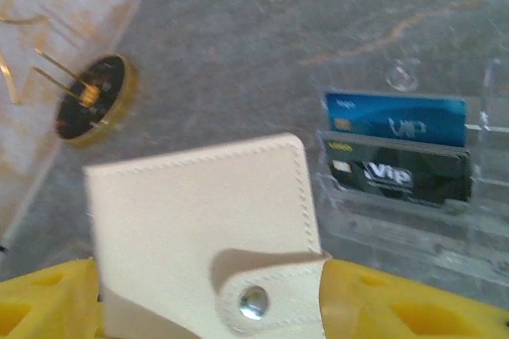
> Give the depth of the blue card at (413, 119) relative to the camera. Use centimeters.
About 24.5 centimeters.
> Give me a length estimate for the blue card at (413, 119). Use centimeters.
About 8.3 centimeters.
